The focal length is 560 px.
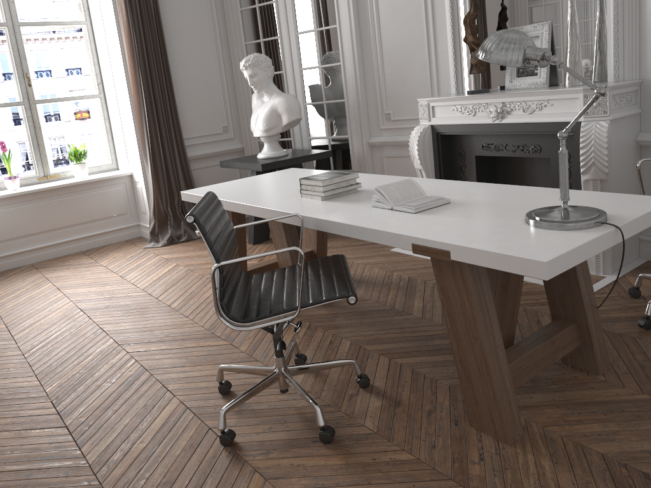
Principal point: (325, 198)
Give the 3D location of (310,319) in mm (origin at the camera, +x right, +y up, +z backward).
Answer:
(-87, -707, -3269)

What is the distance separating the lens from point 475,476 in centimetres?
186

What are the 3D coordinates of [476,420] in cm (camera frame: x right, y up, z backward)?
(56, -83, -209)

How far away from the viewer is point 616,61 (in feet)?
11.4

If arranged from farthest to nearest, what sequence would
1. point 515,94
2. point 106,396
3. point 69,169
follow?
point 69,169 → point 515,94 → point 106,396

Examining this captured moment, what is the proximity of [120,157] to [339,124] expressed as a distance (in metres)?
2.38

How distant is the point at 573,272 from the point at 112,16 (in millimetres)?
4647

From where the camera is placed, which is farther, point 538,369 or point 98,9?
point 98,9

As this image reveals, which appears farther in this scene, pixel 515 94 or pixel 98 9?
pixel 98 9

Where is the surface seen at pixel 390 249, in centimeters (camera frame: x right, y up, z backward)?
(51, -40, -446)

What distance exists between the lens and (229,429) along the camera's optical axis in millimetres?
2191

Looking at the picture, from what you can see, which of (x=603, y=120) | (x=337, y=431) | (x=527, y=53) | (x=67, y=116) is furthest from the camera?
(x=67, y=116)

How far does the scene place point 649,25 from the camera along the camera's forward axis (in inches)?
131

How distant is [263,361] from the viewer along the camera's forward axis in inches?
111

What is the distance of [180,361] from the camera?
2926 millimetres

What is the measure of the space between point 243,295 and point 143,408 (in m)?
0.76

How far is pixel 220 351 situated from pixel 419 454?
1.33 m

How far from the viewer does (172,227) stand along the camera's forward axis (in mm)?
5504

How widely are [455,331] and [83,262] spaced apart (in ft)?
13.3

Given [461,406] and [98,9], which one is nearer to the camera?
[461,406]

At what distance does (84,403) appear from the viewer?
2618 millimetres

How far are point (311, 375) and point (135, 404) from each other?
813 mm

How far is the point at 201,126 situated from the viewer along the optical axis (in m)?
5.84
